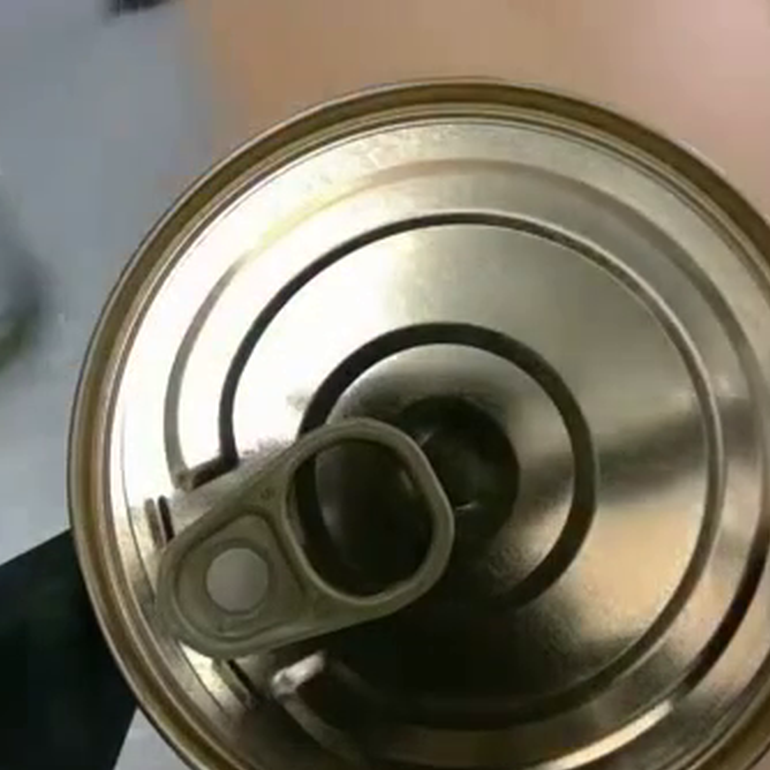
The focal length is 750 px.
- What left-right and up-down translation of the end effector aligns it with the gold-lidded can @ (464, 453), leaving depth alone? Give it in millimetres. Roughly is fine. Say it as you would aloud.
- left two millimetres, then up eighteen millimetres
